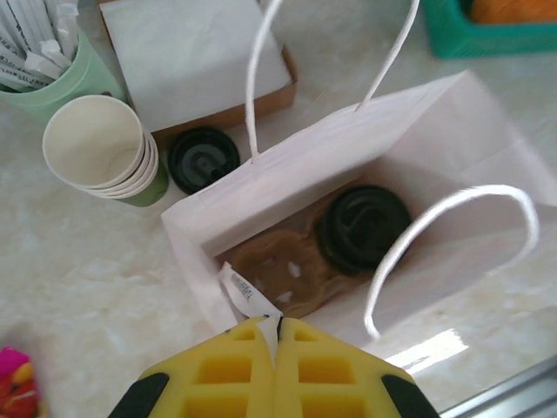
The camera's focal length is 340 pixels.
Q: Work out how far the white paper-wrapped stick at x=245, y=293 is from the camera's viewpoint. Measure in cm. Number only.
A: 14.4
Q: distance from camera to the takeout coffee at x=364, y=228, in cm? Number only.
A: 34.3
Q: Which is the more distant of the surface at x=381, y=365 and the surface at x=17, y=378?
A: surface at x=17, y=378
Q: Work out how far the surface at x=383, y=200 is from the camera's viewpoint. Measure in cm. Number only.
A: 34.5
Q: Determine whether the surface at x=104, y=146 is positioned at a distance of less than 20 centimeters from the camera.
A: no
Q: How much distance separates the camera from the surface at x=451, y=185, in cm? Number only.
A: 27.7
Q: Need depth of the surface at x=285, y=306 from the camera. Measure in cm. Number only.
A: 41.7
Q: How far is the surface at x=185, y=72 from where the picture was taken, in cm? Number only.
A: 44.3
